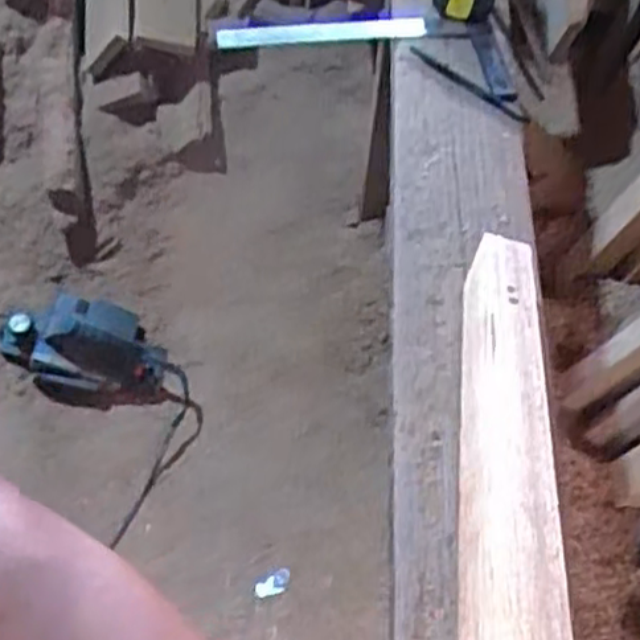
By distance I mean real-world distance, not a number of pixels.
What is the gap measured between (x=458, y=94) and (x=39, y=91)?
0.840 metres

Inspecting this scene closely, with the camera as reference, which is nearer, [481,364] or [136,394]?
[481,364]

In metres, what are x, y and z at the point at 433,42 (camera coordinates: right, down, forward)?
(0.114, -0.279, 0.904)

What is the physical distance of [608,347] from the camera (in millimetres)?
1097

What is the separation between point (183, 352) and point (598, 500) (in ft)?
2.638

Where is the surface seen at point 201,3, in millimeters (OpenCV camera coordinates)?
(-183, -491, 1400)

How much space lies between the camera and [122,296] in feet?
4.952

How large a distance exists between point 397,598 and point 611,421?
0.570 metres

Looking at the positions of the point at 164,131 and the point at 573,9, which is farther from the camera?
the point at 164,131

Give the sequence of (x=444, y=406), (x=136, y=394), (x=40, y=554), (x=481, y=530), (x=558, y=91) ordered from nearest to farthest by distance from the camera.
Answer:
(x=40, y=554)
(x=481, y=530)
(x=444, y=406)
(x=558, y=91)
(x=136, y=394)

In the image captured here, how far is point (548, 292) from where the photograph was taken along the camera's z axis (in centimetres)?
128.4

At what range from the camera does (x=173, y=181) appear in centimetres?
162.3

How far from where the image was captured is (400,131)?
850 millimetres

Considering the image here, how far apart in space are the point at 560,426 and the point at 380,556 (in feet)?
1.189

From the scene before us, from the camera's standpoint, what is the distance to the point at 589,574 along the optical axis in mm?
1042

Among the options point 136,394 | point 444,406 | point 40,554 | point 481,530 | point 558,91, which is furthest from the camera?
point 136,394

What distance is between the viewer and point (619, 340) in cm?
107.9

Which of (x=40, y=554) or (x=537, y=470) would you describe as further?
(x=537, y=470)

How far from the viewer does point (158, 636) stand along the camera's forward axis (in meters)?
0.297

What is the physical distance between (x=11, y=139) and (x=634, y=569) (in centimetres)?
112.6

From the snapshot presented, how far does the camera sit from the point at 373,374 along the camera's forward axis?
1457mm

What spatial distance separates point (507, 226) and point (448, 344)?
14.7 cm

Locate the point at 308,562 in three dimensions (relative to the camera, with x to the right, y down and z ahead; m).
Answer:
(-0.017, 0.378, 1.385)
